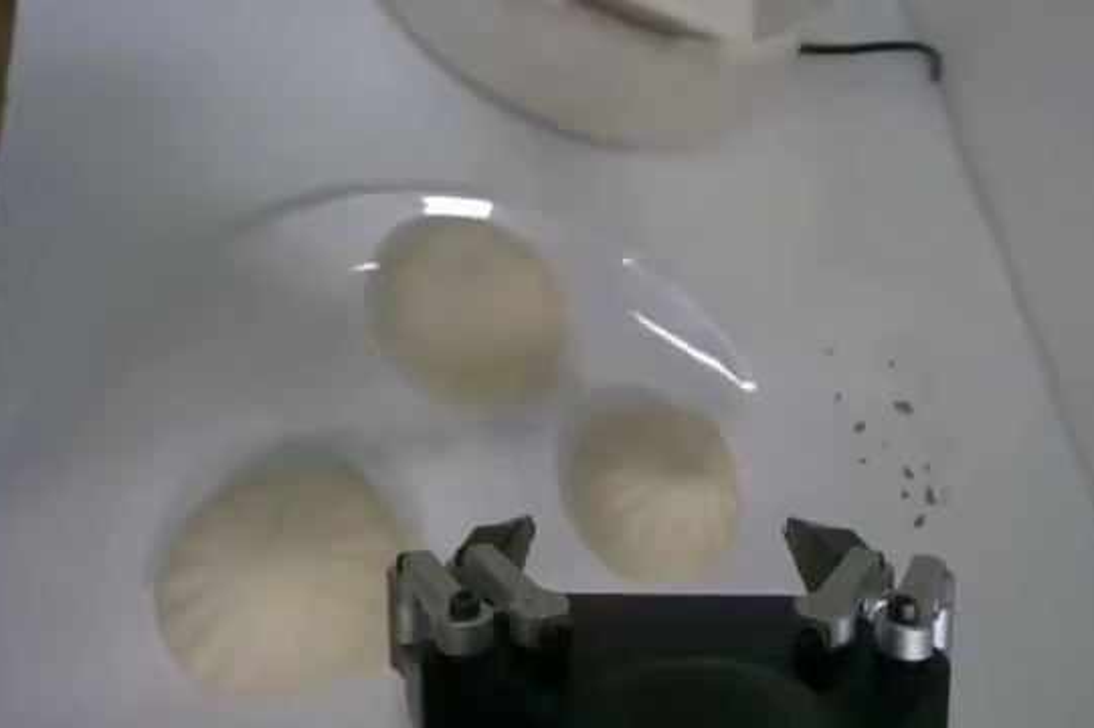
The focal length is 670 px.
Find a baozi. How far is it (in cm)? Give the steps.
Position in the image: (654, 482)
Opposite edges: (650, 393), (650, 581)
Span in the image = 581 - 393 = 188 px
Real span: about 9.1 cm
Depth = focal length * real span / span in the image = 670 * 9.1 / 188 = 32.4 cm
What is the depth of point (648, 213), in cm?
39.5
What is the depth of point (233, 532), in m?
0.218
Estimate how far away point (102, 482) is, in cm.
22.9
